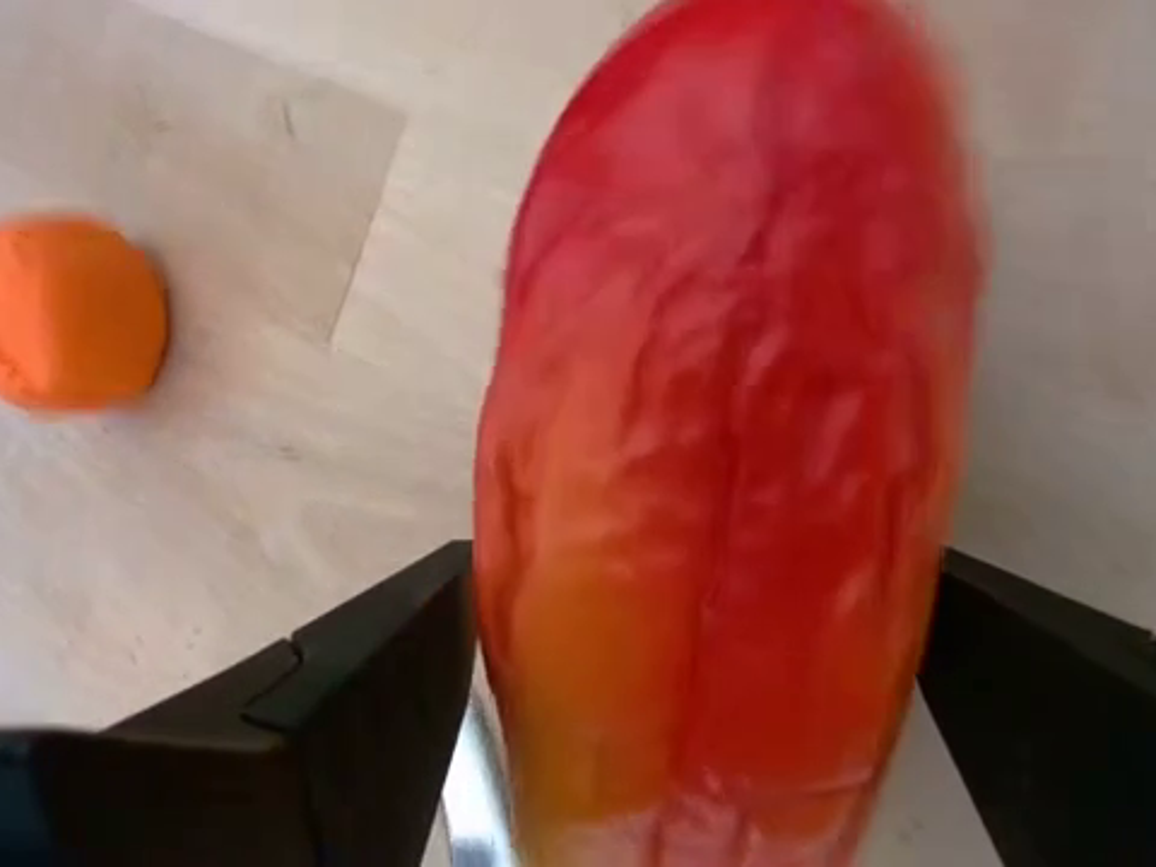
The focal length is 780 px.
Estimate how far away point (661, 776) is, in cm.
7.2
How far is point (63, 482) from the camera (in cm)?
19.0
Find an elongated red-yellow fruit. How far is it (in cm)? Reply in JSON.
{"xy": [728, 400], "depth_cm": 6.6}
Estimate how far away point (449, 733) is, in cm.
9.2
